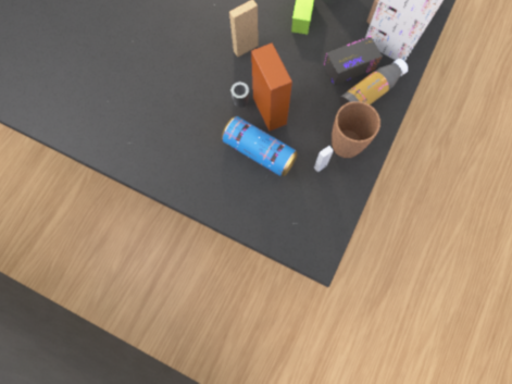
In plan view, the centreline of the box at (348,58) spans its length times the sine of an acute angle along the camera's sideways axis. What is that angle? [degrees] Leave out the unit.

70

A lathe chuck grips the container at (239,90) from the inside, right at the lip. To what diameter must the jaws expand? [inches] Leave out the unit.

1

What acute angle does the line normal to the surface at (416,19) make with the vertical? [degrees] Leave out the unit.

90

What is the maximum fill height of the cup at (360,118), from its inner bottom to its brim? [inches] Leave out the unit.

4

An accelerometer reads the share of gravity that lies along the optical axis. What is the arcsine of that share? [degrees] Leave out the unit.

75

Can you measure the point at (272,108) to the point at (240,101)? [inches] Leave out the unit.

4

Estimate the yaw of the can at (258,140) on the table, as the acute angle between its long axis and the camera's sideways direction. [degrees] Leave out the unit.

33

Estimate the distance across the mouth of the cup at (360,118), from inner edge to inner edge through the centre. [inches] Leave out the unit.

3

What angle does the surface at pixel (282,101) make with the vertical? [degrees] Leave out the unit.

0

